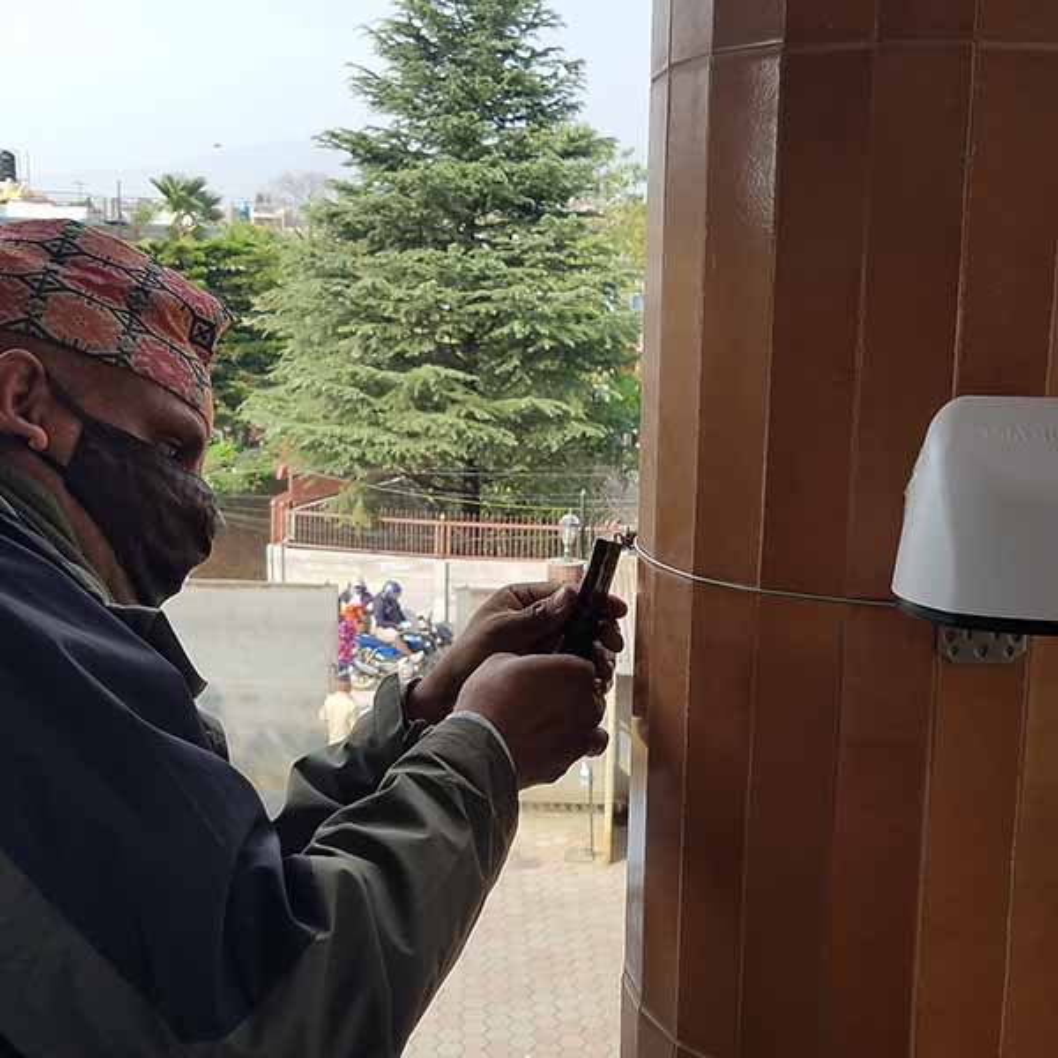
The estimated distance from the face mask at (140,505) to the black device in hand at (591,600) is 0.49 m.
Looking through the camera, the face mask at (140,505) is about 1.64 m away.
